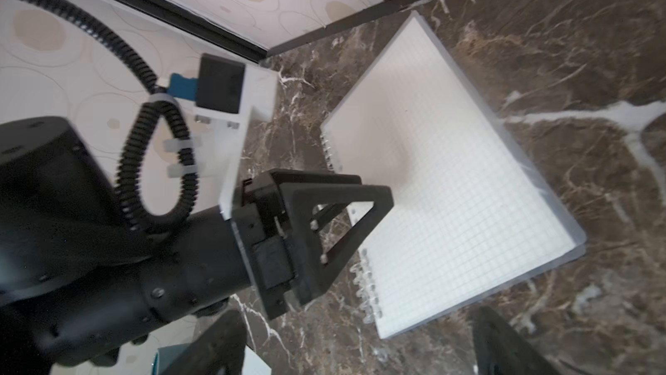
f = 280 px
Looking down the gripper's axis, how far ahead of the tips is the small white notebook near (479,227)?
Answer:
8.1 cm
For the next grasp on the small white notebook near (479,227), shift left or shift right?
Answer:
right
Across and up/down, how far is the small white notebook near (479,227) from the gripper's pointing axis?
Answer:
right 7.7 cm, down 2.5 cm
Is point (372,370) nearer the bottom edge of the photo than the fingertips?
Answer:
yes
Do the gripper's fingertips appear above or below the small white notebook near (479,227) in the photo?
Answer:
below
